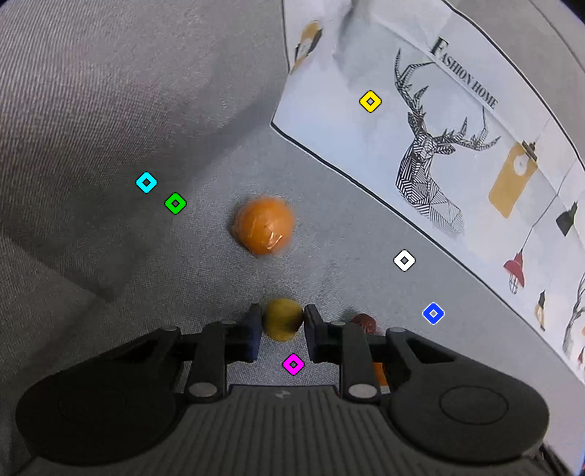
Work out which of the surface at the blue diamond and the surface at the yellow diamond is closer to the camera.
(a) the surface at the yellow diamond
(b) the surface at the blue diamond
b

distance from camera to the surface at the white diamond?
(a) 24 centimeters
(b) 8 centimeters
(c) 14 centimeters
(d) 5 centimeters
a

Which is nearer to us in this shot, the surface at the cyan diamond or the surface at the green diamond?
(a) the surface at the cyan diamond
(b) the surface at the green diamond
a

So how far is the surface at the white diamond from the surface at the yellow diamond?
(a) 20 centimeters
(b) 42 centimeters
a

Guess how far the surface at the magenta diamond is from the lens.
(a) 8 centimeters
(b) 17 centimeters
b

